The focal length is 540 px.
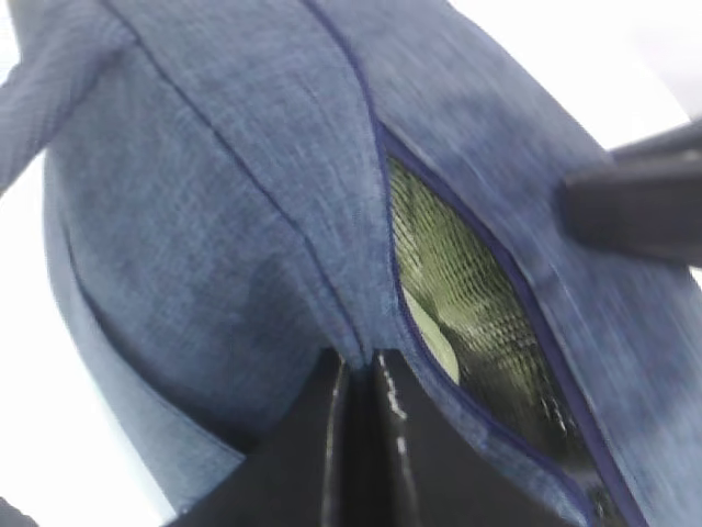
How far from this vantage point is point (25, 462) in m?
0.200

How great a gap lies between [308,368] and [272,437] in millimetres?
36

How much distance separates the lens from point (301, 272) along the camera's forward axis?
10.8 cm

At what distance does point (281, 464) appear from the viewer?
0.244 ft

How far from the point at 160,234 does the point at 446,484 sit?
0.081 meters

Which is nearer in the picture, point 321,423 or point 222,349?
point 321,423

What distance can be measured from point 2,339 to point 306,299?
16.4cm

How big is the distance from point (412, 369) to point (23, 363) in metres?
0.176

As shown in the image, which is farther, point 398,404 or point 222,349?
point 222,349

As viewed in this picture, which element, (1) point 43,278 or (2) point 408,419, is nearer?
(2) point 408,419

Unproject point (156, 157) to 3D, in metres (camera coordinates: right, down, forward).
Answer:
(-0.041, -0.019, 0.114)

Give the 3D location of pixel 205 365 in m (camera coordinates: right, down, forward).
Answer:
(-0.035, 0.028, 0.129)

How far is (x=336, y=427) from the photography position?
85 mm

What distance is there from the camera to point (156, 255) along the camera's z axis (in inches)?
4.80

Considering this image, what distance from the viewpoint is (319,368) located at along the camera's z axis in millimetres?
105

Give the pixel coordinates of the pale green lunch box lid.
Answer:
(433,331)

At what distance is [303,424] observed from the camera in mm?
85

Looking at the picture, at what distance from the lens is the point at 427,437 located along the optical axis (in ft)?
0.267
